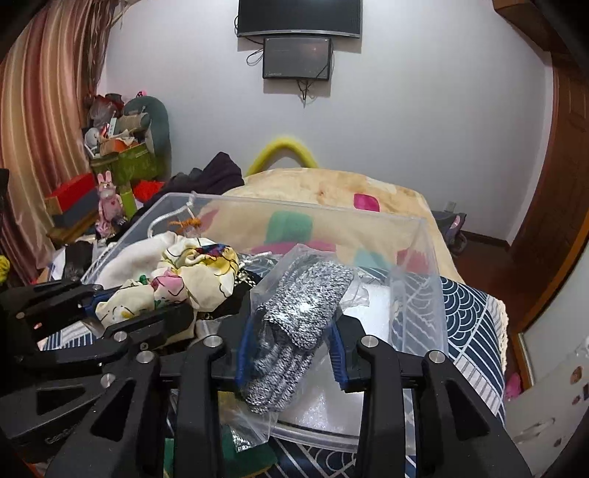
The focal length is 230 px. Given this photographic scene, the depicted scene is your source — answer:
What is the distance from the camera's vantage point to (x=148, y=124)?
123.2 centimetres

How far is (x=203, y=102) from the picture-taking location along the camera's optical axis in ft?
4.163

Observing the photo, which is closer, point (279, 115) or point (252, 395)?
point (252, 395)

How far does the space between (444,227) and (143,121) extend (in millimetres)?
2217

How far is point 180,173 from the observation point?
99.3cm

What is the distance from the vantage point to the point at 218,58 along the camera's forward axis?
3.500ft

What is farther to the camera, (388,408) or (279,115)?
(279,115)

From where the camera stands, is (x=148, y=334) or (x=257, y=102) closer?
(x=148, y=334)

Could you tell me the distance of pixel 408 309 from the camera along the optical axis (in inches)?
5.47

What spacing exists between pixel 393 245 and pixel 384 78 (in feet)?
4.558

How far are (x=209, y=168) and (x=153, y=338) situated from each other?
82.1cm

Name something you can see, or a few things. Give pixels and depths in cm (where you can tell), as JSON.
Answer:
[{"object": "clear plastic bag", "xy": [298, 316]}, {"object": "beige quilt", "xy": [331, 188], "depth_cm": 70.5}]

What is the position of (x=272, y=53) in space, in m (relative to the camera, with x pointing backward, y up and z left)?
(-0.979, 1.111, 0.088)

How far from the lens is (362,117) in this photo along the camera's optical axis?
1196 millimetres

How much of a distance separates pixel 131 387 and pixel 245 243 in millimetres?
175

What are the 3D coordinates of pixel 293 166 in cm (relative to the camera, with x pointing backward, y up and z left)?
(-147.7, 53.0, -4.0)

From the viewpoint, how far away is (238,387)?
2.58 inches

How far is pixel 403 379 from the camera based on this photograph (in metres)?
0.062
